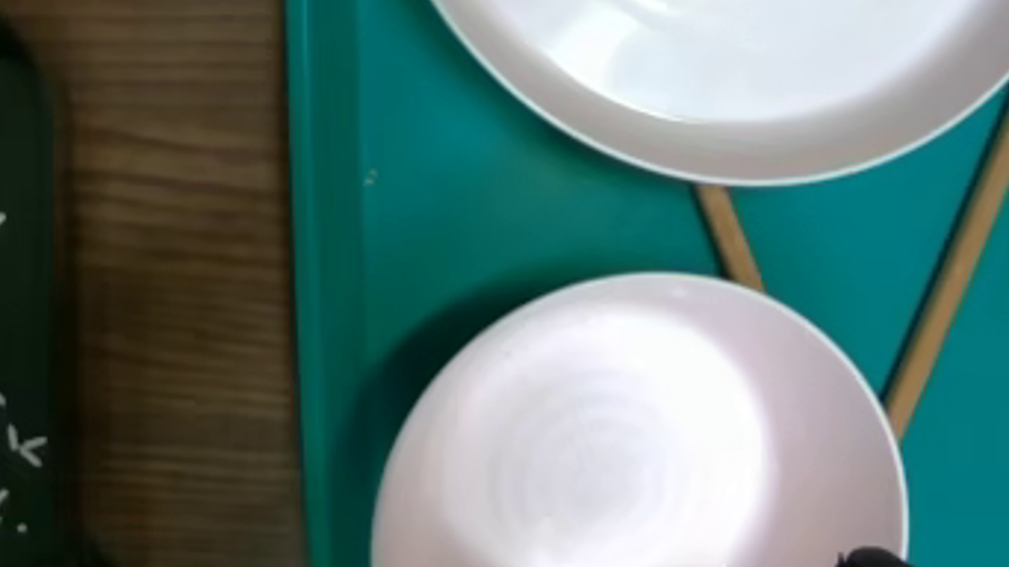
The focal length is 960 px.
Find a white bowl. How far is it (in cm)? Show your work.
Location: (644, 471)
Endpoints: (376, 525), (907, 525)
Size in pixels = 907 − 376 = 531 px
True size ≈ 12.7 cm
Distance = focal length × true size / size in pixels = 960 × 12.7 / 531 = 23.0 cm
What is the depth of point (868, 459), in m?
0.236
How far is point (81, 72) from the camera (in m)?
0.232
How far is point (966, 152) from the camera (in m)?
0.258
